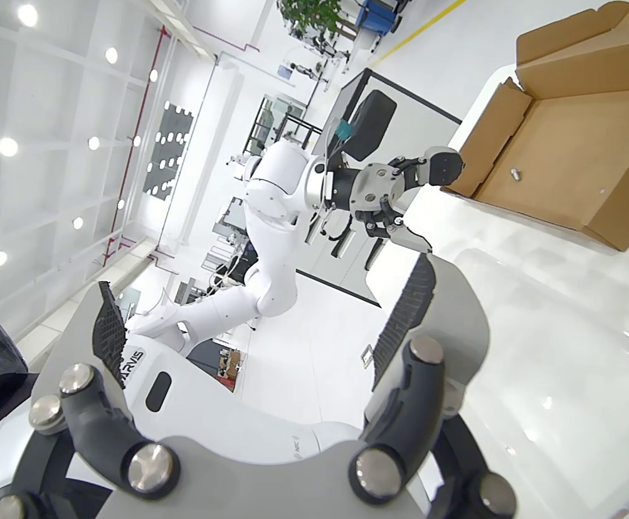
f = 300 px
What's the z-distance of the point at <305, 332> from the camera? Give it in feet. Answer: 13.1 feet
What depth does the camera see the point at <431, 169> at? Give it in feet. Answer: 1.3 feet
distance from camera to the point at <338, 74>? Give it in feet. Answer: 17.5 feet
Say which is nearer to the lens: the point at <26, 4> or the point at <523, 88>. Answer: the point at <523, 88>
Need the closer of the point at <69, 290> and the point at <110, 253> to the camera. Answer: the point at <69, 290>
